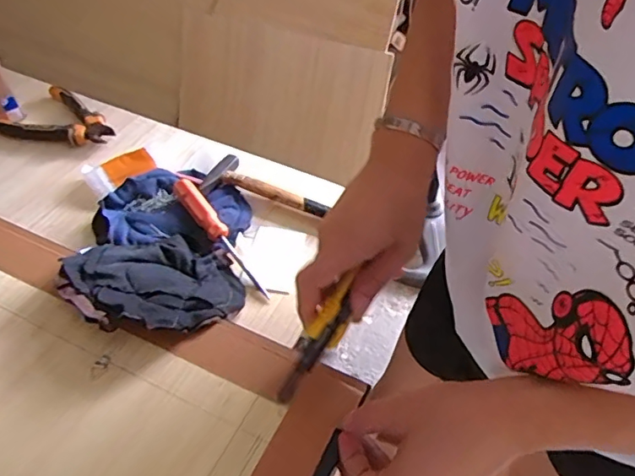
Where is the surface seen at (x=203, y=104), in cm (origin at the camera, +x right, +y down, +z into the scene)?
(-25.7, -30.3, 120.0)

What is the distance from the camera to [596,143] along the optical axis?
19.8 cm

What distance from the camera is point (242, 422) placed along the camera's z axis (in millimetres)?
401

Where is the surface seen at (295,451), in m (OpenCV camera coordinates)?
(-0.016, 0.158, 0.388)

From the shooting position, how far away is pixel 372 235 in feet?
1.23

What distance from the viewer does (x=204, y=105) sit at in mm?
1199

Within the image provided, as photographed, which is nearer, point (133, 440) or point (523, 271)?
point (523, 271)

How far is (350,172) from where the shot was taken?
107.5cm

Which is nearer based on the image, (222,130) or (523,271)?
(523,271)

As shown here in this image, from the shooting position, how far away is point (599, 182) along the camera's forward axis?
0.684 ft

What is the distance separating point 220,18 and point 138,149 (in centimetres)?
58.1

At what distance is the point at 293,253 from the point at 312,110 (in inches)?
24.34

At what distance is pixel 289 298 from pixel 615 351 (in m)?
0.34

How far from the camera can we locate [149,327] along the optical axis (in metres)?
0.43

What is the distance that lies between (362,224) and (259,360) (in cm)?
15.0

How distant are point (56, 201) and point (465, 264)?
47.1 cm

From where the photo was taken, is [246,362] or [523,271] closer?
[523,271]

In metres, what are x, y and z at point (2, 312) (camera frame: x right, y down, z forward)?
(-0.268, 0.064, 0.467)

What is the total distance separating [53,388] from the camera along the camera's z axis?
0.42 metres

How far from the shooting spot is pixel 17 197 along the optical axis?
624 mm

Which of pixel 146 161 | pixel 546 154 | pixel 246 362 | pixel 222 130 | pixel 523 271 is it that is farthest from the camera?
pixel 222 130

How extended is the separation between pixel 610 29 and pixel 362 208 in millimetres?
228

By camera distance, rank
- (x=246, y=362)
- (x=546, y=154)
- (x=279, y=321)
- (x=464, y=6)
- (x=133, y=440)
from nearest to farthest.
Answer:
(x=546, y=154) < (x=464, y=6) < (x=133, y=440) < (x=246, y=362) < (x=279, y=321)
